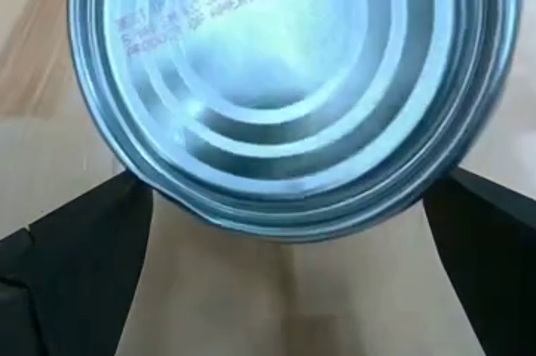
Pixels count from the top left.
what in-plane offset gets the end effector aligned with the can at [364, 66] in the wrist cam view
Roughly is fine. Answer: It needs 12mm to the right and 29mm up.
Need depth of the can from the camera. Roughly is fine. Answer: Roughly 97mm from the viewpoint.
